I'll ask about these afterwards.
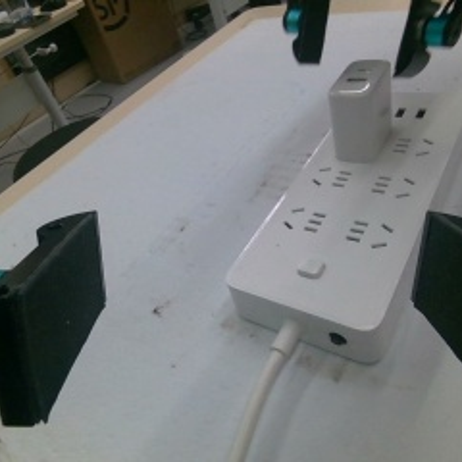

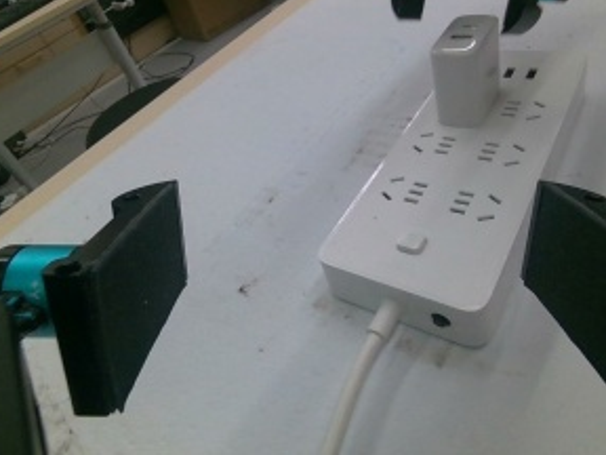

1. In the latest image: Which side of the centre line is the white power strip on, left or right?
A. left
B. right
B. right
